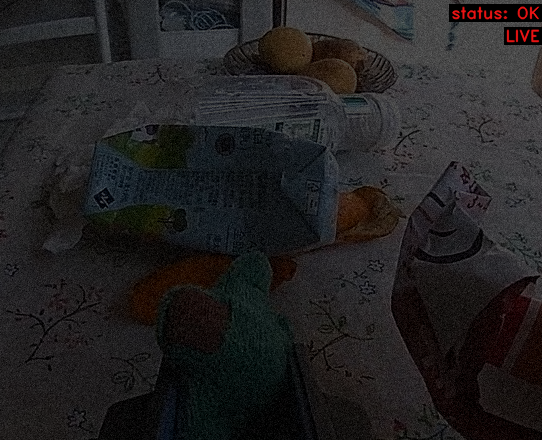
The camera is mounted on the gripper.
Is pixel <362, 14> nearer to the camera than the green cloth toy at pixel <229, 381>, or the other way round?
the green cloth toy at pixel <229, 381>
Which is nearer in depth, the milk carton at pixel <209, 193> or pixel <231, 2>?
the milk carton at pixel <209, 193>
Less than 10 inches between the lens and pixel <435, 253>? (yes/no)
yes
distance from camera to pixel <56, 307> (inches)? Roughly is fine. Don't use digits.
nine inches
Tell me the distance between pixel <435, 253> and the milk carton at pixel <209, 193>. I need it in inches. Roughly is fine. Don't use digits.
five inches
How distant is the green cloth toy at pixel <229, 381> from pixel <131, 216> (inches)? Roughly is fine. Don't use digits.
six inches
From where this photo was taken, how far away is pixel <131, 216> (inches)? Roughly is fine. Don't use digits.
nine inches
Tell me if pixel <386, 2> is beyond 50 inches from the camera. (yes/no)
no
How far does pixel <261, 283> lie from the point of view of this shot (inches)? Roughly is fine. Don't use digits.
five inches
